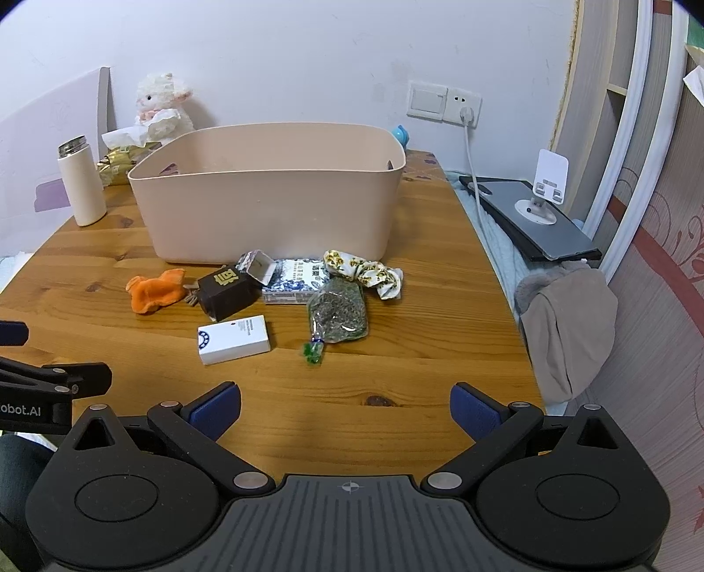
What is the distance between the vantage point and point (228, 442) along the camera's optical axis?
0.214m

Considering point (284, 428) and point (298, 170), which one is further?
point (298, 170)

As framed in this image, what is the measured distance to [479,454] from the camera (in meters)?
0.066

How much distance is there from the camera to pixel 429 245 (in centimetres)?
41.4

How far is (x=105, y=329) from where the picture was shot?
277 millimetres

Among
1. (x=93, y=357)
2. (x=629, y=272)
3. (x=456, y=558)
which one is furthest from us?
(x=629, y=272)

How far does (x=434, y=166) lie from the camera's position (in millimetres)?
647

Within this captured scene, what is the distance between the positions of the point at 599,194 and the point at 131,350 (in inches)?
35.10

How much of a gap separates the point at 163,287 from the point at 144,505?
0.995ft

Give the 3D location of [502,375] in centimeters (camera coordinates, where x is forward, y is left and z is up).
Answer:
(27.0, -13.8, -5.9)

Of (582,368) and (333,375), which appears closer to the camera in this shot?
(333,375)

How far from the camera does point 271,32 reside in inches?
20.76

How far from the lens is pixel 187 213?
292 millimetres

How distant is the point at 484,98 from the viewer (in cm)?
61.8

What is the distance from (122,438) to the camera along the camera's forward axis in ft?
0.206

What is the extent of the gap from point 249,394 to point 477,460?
0.212 metres

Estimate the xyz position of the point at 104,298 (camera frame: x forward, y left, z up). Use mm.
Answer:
(310, 286, 14)

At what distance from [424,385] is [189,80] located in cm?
84.4

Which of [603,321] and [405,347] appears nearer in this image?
[405,347]

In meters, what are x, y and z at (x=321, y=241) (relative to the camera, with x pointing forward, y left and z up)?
(0.323, 0.027, 0.068)

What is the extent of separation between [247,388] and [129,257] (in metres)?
0.279

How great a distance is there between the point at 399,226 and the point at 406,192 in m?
0.122

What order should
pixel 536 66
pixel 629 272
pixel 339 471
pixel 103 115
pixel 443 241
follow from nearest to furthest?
pixel 339 471, pixel 443 241, pixel 629 272, pixel 536 66, pixel 103 115
